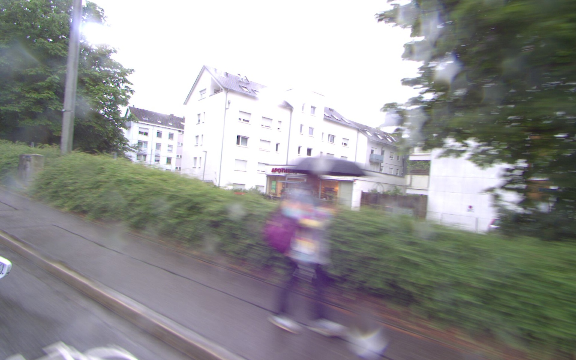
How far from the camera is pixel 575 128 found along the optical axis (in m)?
5.33

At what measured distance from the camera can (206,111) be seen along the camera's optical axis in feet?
125

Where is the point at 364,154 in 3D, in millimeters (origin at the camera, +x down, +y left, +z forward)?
(-5434, -12611, 49309)

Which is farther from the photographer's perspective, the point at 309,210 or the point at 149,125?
the point at 149,125

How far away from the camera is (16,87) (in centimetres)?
1820

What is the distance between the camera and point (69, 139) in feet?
34.0

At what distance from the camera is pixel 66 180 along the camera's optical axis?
7641mm

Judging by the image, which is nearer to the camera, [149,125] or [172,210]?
[172,210]

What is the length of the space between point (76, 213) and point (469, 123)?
813 centimetres

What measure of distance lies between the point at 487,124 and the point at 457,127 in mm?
454

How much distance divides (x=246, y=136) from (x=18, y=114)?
70.1 feet

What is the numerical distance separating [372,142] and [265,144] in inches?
808

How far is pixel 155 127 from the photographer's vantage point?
66848 millimetres

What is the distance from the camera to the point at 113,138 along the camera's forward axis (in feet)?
75.8

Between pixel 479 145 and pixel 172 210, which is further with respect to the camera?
pixel 479 145

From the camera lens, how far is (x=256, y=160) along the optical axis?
1493 inches

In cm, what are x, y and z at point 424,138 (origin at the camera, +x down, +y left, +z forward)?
(-118, -335, 734)

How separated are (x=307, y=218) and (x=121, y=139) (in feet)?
81.8

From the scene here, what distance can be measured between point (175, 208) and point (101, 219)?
2.21 metres

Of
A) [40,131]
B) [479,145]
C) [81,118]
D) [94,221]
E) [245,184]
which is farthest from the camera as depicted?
[245,184]

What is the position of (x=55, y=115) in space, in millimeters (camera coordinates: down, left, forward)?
(-4677, 15786, 19985)

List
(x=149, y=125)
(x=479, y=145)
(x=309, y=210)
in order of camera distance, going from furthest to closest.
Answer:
(x=149, y=125) → (x=479, y=145) → (x=309, y=210)

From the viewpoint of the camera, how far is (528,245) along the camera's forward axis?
5.97m
